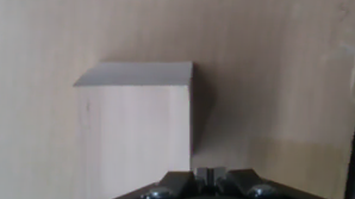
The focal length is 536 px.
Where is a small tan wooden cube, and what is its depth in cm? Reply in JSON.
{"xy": [137, 117], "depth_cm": 27.1}
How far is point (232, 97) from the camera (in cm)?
33.1
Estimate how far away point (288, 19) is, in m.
0.326
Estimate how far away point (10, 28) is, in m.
0.322
